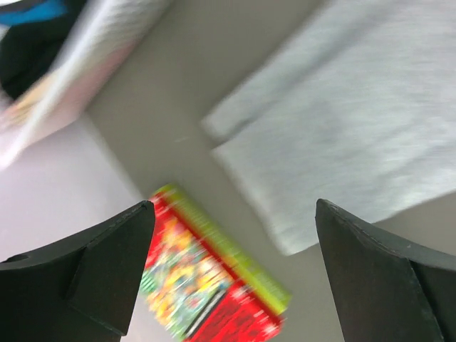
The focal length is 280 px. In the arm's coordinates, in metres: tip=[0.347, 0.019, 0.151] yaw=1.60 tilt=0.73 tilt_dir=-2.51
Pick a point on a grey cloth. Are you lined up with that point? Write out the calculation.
Grey cloth: at (344, 120)
Where the gripper would land if lowered straight down: (299, 155)
Error right in the picture ~ 0.037 m
Error up in the picture ~ 0.034 m
Picture right, in the arm's axes = (cos(yaw), sin(yaw)) = (cos(1.60), sin(1.60)) = (-0.029, 1.000)
Picture up, in the arm's axes = (-sin(yaw), cos(yaw)) = (-1.000, -0.029)
Move = error right * picture right + error up * picture up = 0.037 * (-0.029, 1.000) + 0.034 * (-1.000, -0.029) = (-0.035, 0.036) m
New position = tip + move = (0.347, 0.019) + (-0.035, 0.036) = (0.312, 0.055) m
Distance to move = sqrt((-0.035)**2 + 0.036**2) = 0.050 m
Lined up (within 0.02 m)? 0.050 >= 0.02, so no
